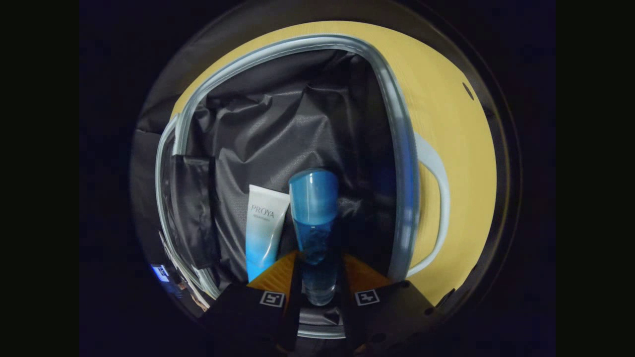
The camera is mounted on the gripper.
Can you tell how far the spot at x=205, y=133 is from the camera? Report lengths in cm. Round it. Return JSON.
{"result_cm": 18}

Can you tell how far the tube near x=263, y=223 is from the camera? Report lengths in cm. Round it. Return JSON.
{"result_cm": 16}

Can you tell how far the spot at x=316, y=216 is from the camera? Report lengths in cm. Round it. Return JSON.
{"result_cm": 11}

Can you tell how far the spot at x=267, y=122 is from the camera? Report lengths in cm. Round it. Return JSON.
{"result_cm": 17}

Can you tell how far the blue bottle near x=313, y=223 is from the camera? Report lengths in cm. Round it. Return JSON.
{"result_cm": 11}

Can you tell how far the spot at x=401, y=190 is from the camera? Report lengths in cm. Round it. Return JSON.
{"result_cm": 10}

